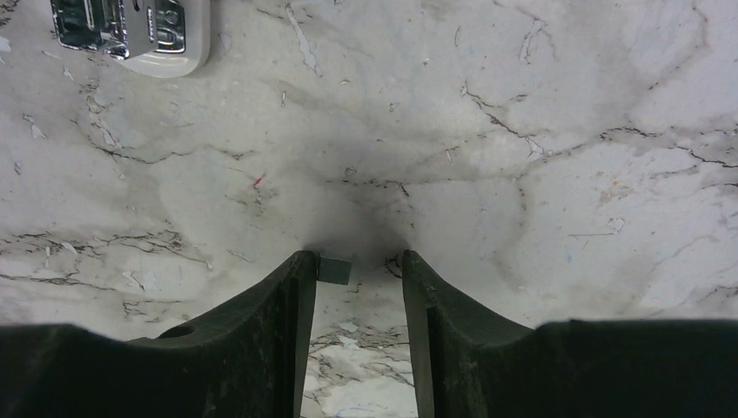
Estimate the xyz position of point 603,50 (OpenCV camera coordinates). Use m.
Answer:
(0.069, -0.048, 0.111)

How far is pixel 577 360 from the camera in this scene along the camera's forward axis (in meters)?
0.032

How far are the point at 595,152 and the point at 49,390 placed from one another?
14.6 cm

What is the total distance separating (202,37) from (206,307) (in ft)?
0.377

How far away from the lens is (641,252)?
150 mm

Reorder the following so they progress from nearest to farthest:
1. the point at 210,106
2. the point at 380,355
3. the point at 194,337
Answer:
the point at 194,337 → the point at 210,106 → the point at 380,355

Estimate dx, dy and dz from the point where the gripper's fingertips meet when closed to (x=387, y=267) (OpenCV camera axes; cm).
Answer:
(1.2, 0.4, 0.6)

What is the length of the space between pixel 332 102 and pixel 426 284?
63mm

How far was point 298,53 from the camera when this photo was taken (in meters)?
0.112

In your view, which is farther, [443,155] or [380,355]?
[380,355]

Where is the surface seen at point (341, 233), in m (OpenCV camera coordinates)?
(-0.011, 0.009, 0.146)

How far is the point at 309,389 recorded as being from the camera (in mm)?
199

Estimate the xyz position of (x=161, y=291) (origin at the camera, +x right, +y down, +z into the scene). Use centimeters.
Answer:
(-9.1, 3.5, 16.3)

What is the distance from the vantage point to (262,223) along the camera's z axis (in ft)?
0.473

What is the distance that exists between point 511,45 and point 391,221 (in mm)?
71

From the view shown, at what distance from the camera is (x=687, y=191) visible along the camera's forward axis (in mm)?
135

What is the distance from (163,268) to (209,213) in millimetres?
37

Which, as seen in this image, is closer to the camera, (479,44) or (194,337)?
(194,337)

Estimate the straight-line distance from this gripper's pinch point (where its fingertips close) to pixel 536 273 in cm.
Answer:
7.4

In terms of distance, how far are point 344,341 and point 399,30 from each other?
13.6 centimetres

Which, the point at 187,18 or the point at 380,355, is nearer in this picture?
the point at 187,18

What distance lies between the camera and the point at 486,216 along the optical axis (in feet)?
0.465

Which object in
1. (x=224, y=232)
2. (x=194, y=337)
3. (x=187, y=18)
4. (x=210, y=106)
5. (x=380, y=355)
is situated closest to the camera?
(x=194, y=337)

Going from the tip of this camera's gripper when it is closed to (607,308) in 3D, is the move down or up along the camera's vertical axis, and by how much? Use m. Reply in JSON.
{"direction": "down", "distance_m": 0.025}

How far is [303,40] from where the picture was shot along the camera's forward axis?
0.363ft

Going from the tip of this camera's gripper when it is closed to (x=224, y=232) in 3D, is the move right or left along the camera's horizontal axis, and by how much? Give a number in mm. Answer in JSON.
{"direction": "left", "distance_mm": 52}

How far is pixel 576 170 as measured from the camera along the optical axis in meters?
0.132
